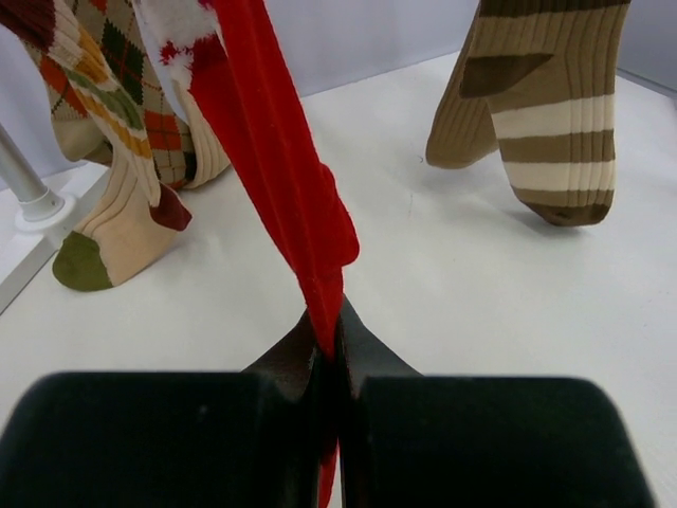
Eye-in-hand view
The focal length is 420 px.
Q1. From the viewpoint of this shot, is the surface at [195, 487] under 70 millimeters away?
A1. yes

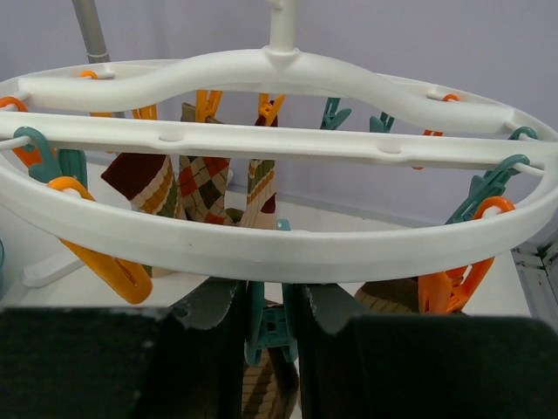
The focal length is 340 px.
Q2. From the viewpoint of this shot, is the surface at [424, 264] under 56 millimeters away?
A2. no

